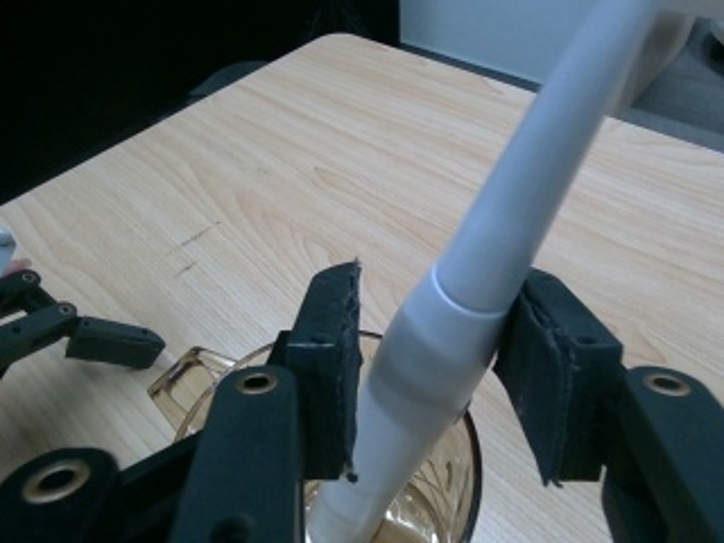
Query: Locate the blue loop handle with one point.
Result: I can't answer that: there isn't a blue loop handle in the photo.
Query: Locate the mug with one point.
Result: x=193, y=383
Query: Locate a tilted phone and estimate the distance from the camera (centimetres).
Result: I don't see the tilted phone anywhere in the frame.
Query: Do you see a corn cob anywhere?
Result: No.
